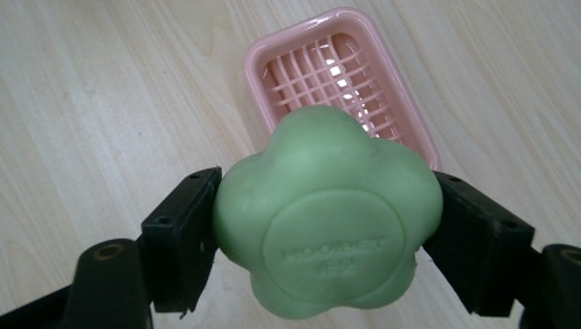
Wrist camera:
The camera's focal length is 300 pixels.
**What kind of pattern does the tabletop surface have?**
It has a pale wood-grain pattern.

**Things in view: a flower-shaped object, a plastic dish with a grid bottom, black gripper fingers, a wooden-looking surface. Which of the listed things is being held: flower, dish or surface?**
Flower

**does the pink dish located at x=335, y=76 exceed 40 centimeters in distance from the camera**
no

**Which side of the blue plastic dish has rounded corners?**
The plastic dish is pink rather than blue, and its corners are rounded all around.

**Which is farther out, the green flower-shaped soap located at x=326, y=218 or the spot at x=81, y=103?**
the spot at x=81, y=103

**Estimate the camera's range to the spot at x=166, y=254. Roughly is fine.**
6 centimeters

**Quick check: how far is the spot at x=255, y=187 from the pink dish located at x=335, y=76? Roughly is fine.**
14 centimeters

